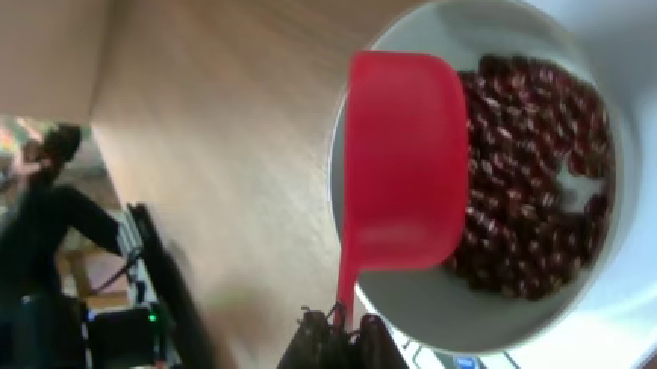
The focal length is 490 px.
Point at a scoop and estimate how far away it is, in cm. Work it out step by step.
Pixel: (404, 148)
Edges: (401, 267), (410, 53)
Size in the image = √((410 − 401)² + (267 − 53)²) = 214 px
Physical size ≈ 4.7 cm
Depth = focal length × physical size ÷ size in the image = 490 × 4.7 ÷ 214 = 10.8 cm
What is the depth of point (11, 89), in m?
0.832
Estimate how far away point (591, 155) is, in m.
0.167
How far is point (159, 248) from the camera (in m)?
0.599
